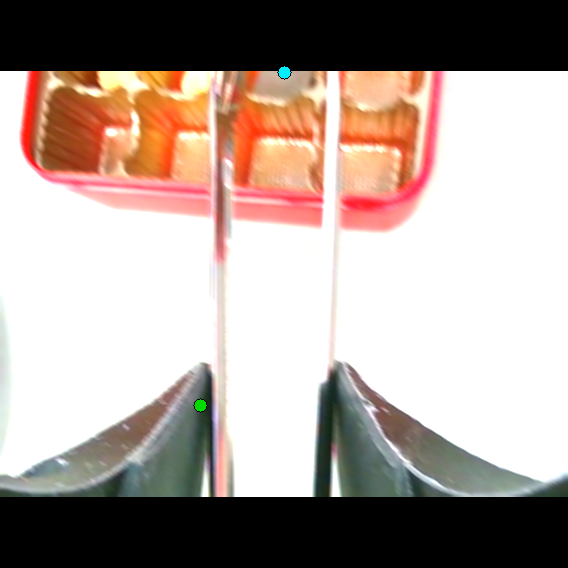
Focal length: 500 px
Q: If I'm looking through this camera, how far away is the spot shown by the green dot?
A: Close to 11.8 cm.
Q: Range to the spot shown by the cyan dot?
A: The spot shown by the cyan dot sits about 25.3 cm away.
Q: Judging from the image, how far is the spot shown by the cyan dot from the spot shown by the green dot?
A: It's about 19.1 cm.
